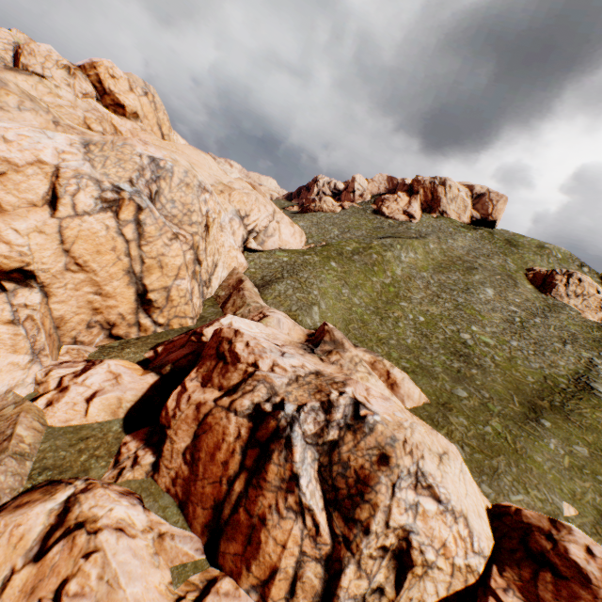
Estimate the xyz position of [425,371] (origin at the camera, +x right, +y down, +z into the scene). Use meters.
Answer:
(12.74, 7.16, 30.77)

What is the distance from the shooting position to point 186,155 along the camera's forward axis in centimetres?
4034

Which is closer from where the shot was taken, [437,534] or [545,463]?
[437,534]

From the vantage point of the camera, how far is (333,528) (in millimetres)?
11656

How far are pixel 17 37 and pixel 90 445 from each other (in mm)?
48169

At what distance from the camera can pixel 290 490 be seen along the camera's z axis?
1222cm

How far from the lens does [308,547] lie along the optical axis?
11.5m

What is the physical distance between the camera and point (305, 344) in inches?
1083

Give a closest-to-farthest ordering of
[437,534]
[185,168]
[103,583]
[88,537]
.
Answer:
[103,583] → [88,537] → [437,534] → [185,168]

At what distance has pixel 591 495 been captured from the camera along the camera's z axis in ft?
64.7

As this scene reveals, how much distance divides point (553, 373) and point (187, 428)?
38.3 meters

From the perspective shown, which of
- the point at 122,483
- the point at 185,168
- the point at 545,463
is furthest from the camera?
the point at 185,168

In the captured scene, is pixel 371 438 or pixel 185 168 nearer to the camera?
pixel 371 438

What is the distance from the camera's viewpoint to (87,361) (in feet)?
67.3

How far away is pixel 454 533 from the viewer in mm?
12312

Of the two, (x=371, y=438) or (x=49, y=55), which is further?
(x=49, y=55)

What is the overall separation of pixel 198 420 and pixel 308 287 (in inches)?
956

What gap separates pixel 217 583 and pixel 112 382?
42.6 feet

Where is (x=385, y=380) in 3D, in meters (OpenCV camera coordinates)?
(7.26, 6.86, 25.97)

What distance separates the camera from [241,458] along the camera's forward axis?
44.7 feet

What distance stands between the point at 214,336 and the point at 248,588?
482 inches

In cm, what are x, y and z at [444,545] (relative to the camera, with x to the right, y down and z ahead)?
(572, 973, 1200)

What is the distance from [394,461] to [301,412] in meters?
4.47
